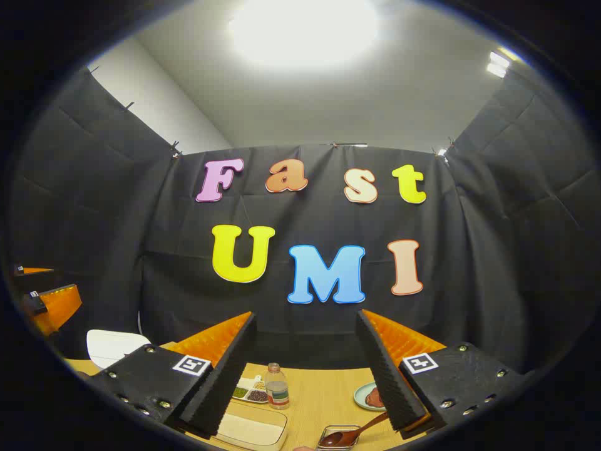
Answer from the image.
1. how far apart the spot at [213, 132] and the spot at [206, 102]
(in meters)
0.55
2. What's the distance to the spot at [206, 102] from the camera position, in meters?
1.95
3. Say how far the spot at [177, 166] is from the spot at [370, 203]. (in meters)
1.32
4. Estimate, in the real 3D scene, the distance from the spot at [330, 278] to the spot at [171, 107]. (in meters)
2.54
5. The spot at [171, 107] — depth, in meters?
1.57
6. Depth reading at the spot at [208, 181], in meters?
1.14
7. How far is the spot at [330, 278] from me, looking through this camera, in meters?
0.88
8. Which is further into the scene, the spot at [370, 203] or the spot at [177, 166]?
spot at [177, 166]
